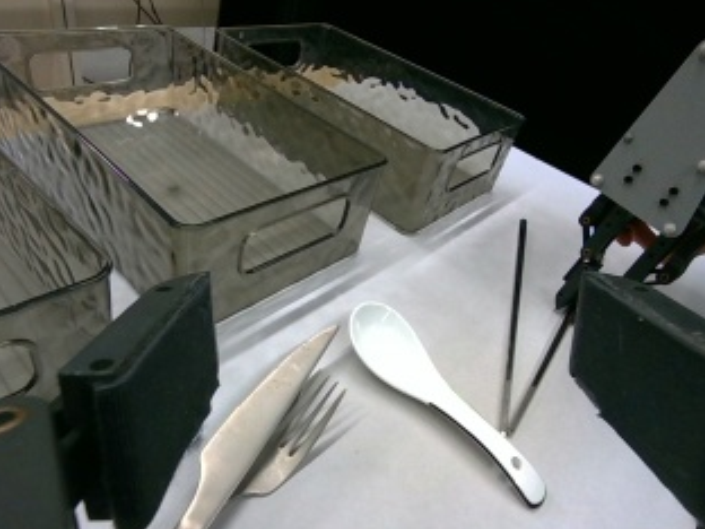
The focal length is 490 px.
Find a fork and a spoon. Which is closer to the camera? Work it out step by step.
Fork: pixel (301, 428), depth: about 24.1 cm
Spoon: pixel (432, 376), depth: about 27.2 cm
Depths: 24.1 < 27.2
Closer to the camera: fork
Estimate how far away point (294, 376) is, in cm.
23.9
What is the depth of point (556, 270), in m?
0.406
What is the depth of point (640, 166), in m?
0.288
